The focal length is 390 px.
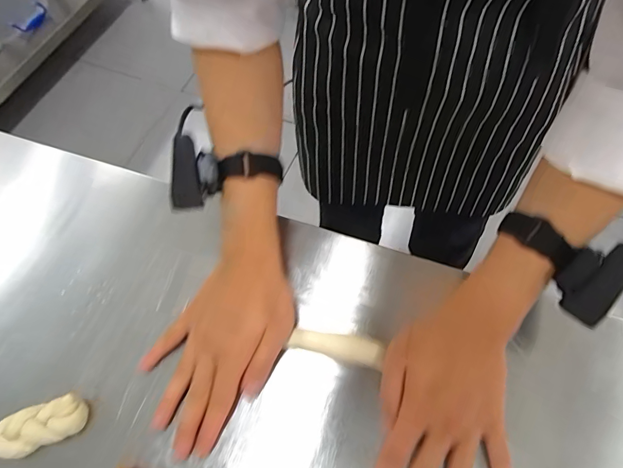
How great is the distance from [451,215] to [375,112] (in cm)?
30.6

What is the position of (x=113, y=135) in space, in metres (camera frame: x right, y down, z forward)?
(-0.780, -0.391, 1.592)

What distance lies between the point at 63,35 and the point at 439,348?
1786mm

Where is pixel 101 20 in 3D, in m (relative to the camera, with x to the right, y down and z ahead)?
(-0.849, -0.867, 1.637)

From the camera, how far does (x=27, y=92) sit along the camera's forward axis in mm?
1430

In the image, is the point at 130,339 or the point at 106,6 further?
the point at 106,6

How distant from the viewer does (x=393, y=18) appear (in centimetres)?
46.0

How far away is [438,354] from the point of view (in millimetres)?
314

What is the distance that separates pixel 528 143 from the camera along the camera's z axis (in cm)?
60.9

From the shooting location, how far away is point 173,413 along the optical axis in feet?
1.170

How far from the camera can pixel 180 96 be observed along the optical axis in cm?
161.7

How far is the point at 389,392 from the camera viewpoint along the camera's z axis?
330 millimetres

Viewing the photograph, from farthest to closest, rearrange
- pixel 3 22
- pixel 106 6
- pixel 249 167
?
pixel 106 6, pixel 3 22, pixel 249 167

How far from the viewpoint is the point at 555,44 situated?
1.555 feet

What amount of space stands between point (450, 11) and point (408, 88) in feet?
0.360

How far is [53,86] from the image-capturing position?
1522 mm

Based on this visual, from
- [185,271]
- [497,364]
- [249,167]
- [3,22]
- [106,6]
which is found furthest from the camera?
[106,6]

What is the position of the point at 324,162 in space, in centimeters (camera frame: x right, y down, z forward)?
(2.6, -13.1, 71.5)

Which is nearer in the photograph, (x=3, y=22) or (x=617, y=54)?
(x=617, y=54)

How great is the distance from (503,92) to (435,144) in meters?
0.141

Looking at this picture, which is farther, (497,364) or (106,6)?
(106,6)

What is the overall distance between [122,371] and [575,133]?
1.460 ft

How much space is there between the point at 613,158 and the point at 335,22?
37.5 centimetres
